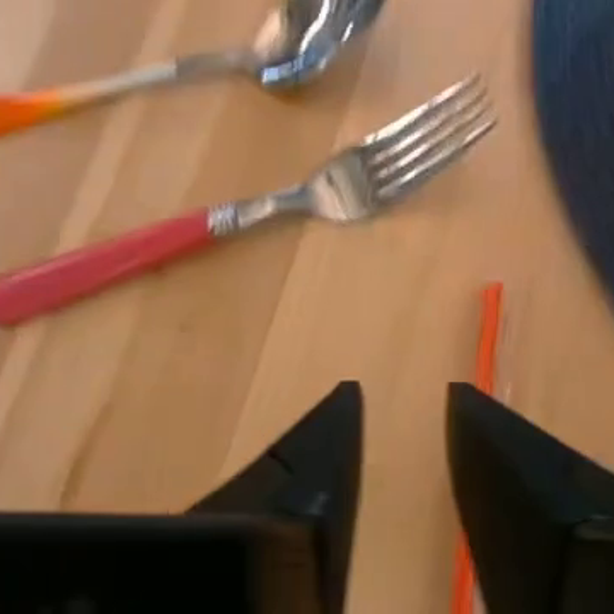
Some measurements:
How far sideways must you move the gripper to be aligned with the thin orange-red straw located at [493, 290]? 4.1 cm to the right
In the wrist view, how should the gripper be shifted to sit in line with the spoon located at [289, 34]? 2.9 cm to the left; 8.3 cm up
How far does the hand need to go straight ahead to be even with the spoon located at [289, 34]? around 13.1 cm
